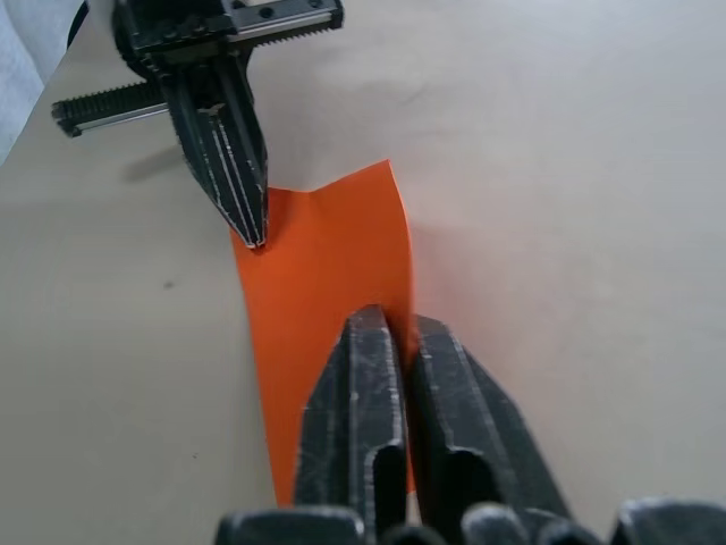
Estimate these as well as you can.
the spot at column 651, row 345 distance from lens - 137 mm
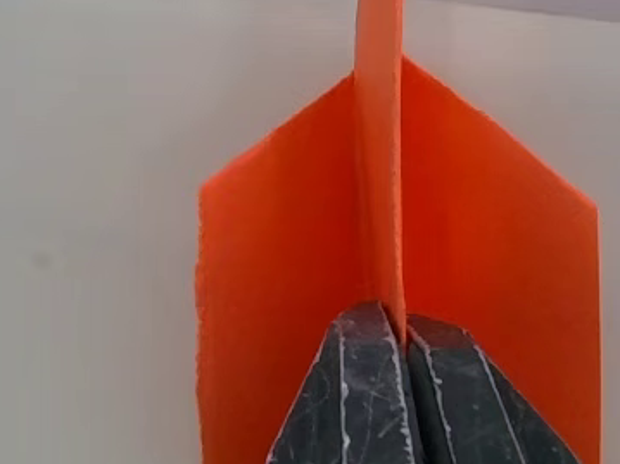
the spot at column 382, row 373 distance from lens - 73 mm
